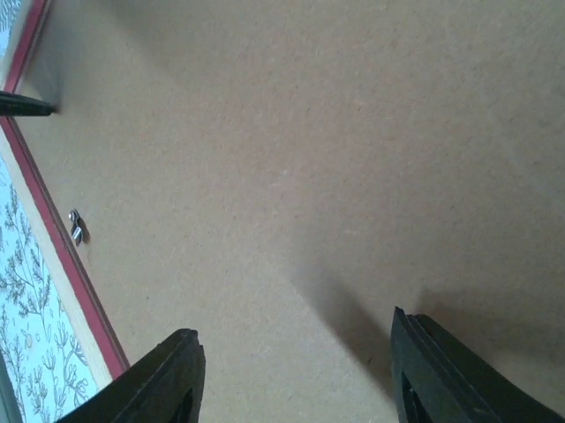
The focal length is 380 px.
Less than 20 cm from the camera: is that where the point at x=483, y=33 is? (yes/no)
Yes.

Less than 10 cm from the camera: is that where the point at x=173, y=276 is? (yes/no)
No.

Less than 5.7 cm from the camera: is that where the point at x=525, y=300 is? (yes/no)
No.

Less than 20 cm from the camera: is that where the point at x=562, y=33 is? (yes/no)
Yes.

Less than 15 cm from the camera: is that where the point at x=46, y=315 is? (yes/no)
No.

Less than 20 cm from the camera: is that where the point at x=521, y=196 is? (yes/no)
Yes.

